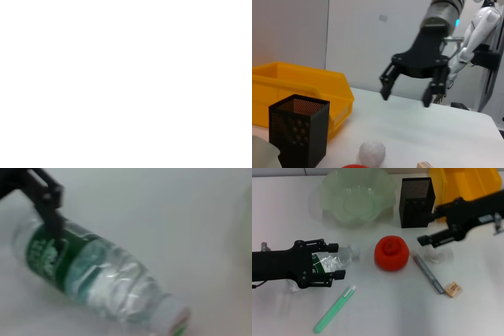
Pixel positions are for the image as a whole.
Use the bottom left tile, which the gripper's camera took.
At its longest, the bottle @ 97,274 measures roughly eighteen centimetres.
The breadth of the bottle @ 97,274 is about six centimetres.
